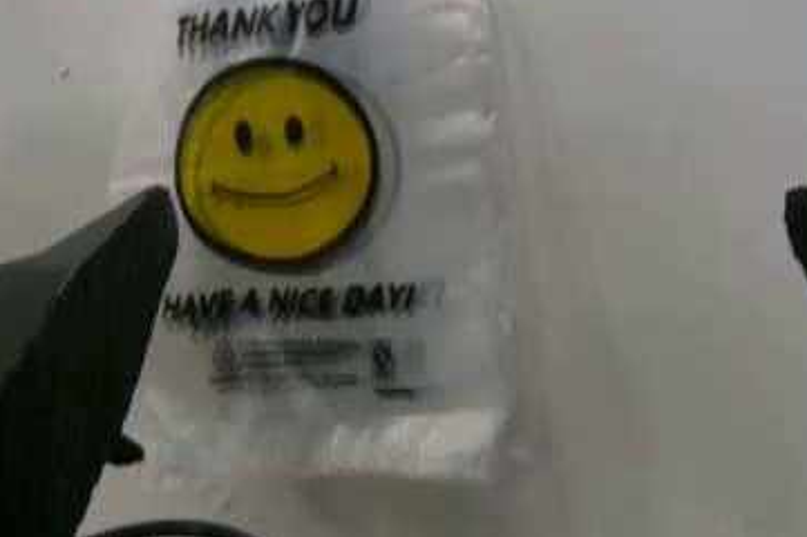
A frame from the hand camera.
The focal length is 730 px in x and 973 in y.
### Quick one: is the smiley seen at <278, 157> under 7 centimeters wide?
no

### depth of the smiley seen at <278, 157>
around 53.5 centimeters

